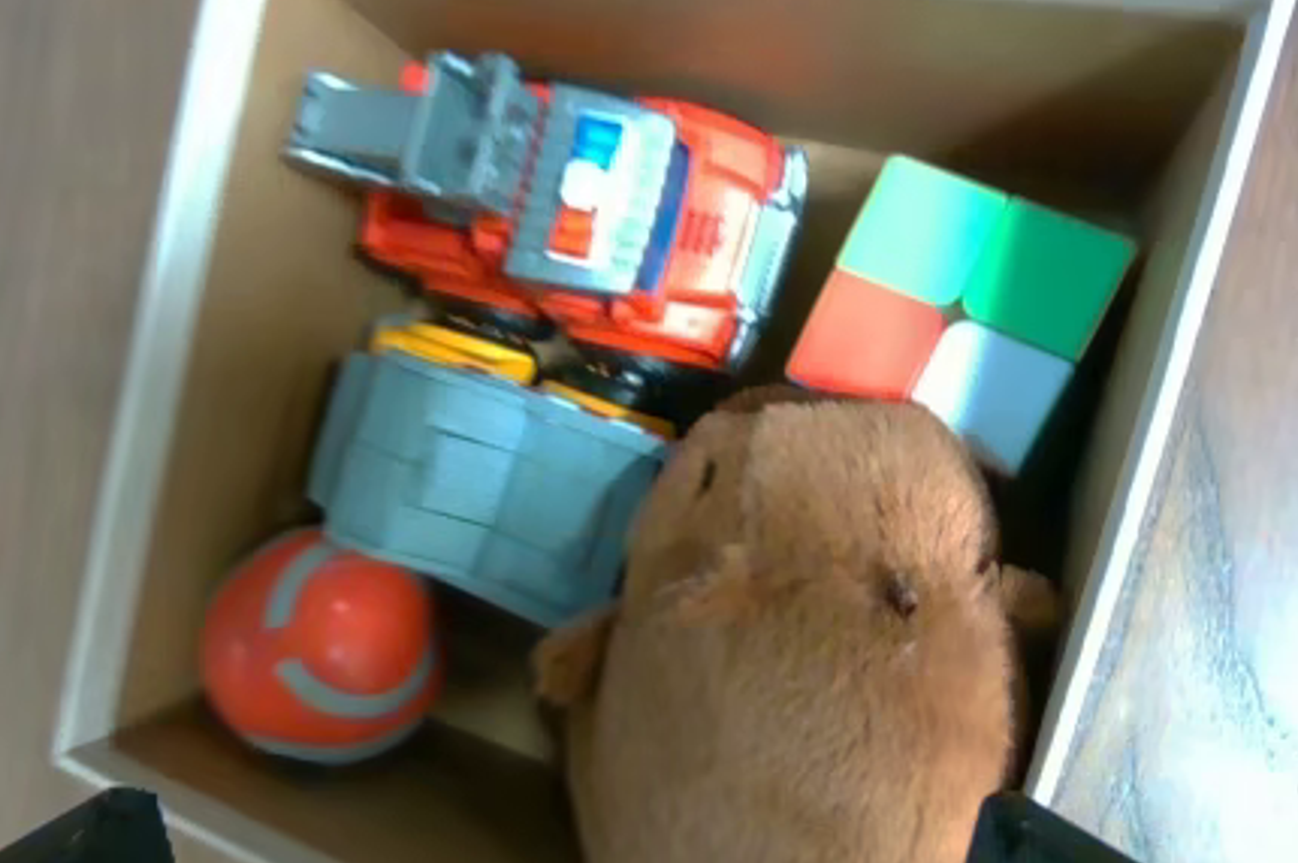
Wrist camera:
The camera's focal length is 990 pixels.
Q: teleop here, will the orange ball at 321,647 fit between the pads at 0.04 metres open? Answer in JSON.
A: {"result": false}
Q: Straight-line distance, the brown plush animal at 813,692 to the orange ball at 321,647, in meters? Answer in JSON.
A: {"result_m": 0.112}
Q: What distance separates the red toy truck at 578,209 from the grey block toy at 469,481, in meters? Answer in JSON.
A: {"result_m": 0.061}
Q: Depth reading at the orange ball at 321,647, in meters? Answer in JSON.
A: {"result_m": 0.217}
Q: Distance of the grey block toy at 469,481 from the lens, in meters? Answer in JSON.
A: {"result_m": 0.214}
